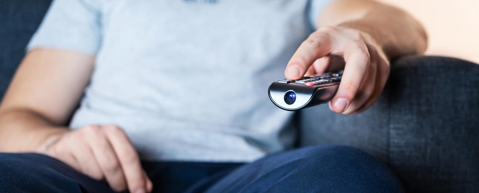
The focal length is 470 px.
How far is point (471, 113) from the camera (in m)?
0.725
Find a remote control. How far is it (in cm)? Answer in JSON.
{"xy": [304, 91], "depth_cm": 53.4}
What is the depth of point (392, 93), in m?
0.761
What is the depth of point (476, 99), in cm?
72.4
